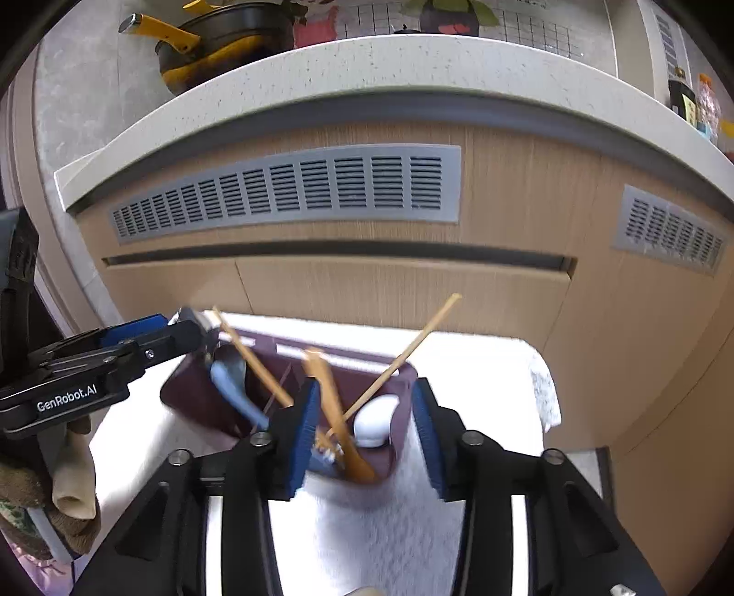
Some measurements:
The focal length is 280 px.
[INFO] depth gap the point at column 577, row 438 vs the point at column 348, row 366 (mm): 301
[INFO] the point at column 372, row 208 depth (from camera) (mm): 278
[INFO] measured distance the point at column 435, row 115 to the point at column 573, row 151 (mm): 141
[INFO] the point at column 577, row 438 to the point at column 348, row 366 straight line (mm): 671
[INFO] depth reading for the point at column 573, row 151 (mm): 185
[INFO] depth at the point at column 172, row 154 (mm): 266
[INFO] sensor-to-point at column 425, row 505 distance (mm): 195
